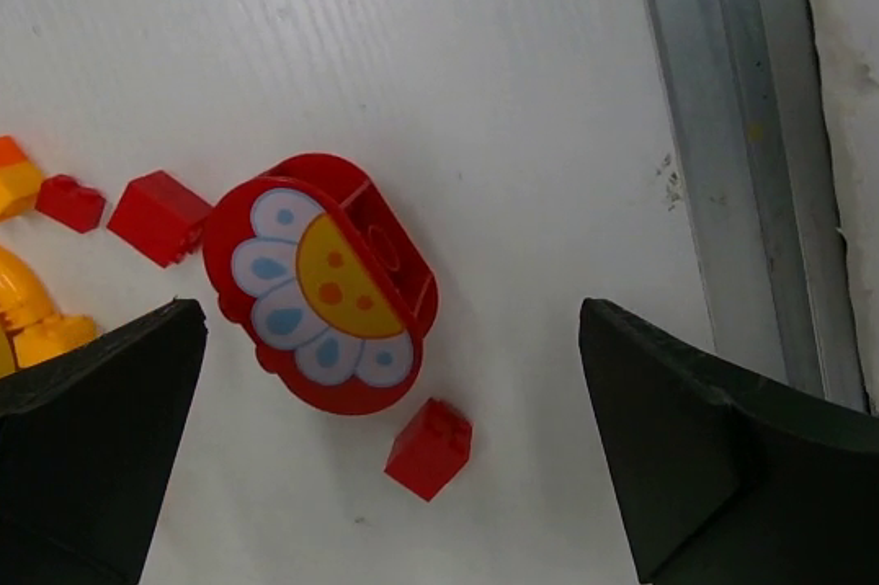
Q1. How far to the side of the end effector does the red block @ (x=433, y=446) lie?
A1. 0.012 m to the right

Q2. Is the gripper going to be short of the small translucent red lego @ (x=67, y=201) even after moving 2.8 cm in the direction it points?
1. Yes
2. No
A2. 1.

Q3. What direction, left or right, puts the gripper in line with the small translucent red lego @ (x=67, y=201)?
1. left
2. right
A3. 1.

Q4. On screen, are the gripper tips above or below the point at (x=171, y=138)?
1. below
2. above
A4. 1.

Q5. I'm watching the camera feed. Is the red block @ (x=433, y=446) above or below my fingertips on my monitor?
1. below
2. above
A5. 1.

